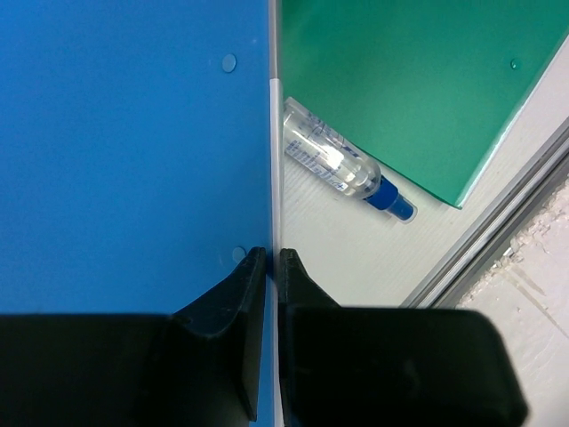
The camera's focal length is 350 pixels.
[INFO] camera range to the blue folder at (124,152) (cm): 16
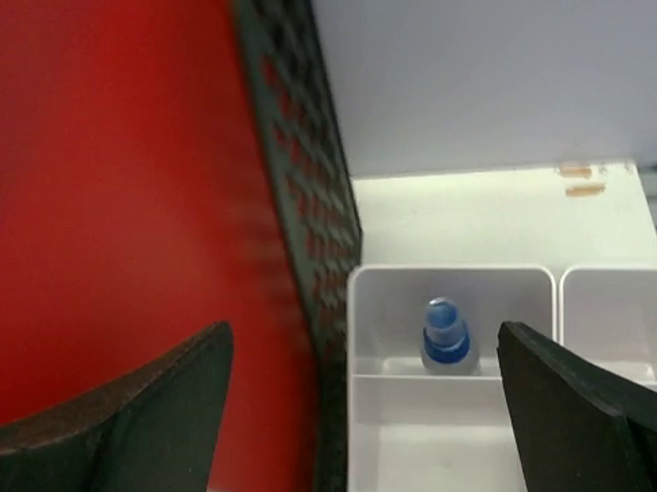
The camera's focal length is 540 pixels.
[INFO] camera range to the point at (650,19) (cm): 30
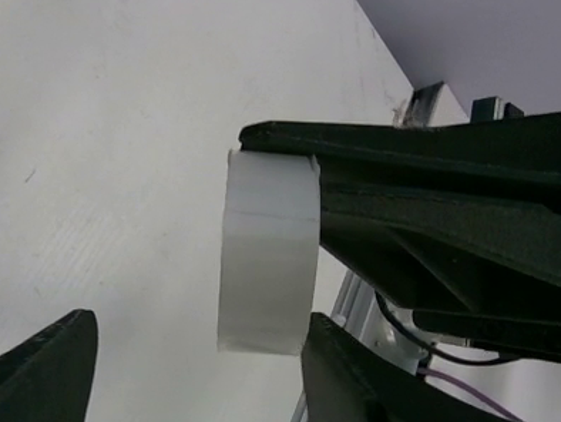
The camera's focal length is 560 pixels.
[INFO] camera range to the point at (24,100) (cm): 32
